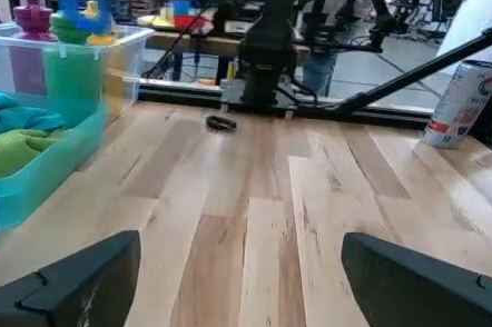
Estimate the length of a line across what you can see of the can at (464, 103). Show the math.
True size ≈ 7.7 cm
Endpoints: (445, 92), (480, 113)
Apparent size = √((480 - 445)² + (113 - 92)²) = 41 px
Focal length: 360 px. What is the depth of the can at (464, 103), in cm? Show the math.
Depth = focal length · true size / apparent size = 360 · 7.7 / 41 = 67.6 cm
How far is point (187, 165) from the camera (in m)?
0.526
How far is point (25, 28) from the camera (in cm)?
59.2
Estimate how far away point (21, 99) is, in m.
0.549
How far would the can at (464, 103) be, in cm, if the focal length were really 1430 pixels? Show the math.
Depth = focal length · true size / apparent size = 1430 · 7.7 / 41 = 268.6 cm
